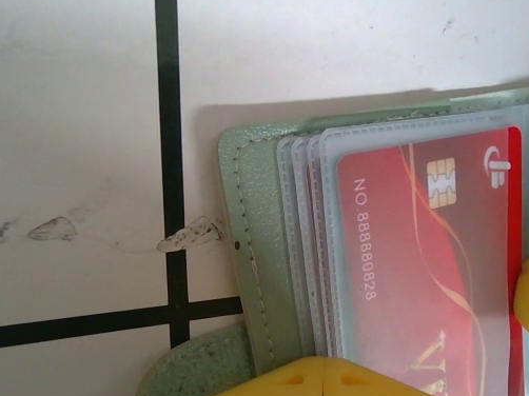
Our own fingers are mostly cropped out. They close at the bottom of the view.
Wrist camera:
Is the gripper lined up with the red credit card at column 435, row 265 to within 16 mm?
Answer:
No.
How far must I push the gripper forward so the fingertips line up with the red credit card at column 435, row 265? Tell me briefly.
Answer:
17 mm in the pointing direction.
